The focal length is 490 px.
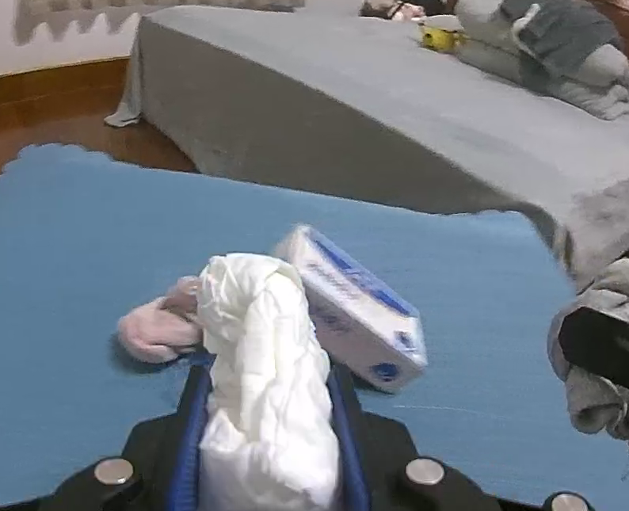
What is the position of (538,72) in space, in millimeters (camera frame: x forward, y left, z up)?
(1583, -840, 673)

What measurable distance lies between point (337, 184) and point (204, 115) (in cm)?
63.6

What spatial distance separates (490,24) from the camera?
1691 mm

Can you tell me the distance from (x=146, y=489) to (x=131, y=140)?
1882mm

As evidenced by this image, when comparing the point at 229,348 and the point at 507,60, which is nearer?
the point at 229,348

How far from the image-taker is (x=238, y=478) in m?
0.08

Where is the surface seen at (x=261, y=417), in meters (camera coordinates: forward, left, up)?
(0.091, 0.010, -0.032)

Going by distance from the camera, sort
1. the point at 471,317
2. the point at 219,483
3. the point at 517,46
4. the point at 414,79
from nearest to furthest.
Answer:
1. the point at 219,483
2. the point at 471,317
3. the point at 414,79
4. the point at 517,46

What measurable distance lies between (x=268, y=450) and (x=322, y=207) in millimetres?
391

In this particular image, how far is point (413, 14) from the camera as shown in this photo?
2776mm

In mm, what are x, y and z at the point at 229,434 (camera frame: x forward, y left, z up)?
(90, 16, -35)

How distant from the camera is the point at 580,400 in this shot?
0.448 feet

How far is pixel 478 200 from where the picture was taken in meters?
0.83

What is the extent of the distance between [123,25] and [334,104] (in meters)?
1.63

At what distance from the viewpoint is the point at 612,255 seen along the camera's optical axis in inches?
50.08

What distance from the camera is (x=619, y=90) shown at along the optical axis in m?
1.61

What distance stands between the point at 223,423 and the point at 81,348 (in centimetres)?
22.5

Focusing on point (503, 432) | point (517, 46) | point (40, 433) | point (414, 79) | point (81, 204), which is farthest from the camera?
point (517, 46)

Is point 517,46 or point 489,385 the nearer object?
point 489,385

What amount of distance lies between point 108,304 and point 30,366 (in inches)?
2.89

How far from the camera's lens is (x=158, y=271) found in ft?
1.15

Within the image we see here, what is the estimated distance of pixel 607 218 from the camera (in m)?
1.05

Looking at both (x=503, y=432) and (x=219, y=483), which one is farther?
(x=503, y=432)
